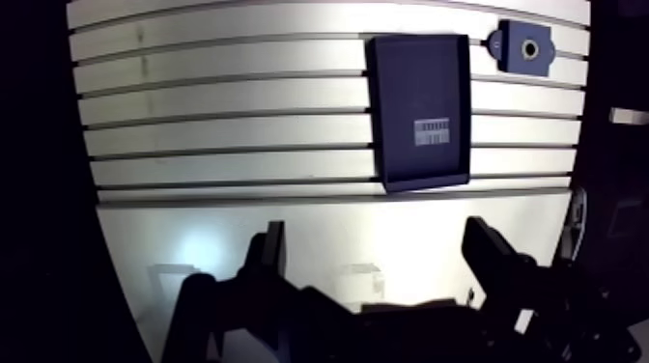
| the small dark housing @ x=522, y=49 depth from viewpoint (m) | 0.42 |
| lens-to-surface at x=162, y=266 distance (m) | 0.57 |
| the small white label @ x=432, y=131 z distance from camera (m) | 0.49 |
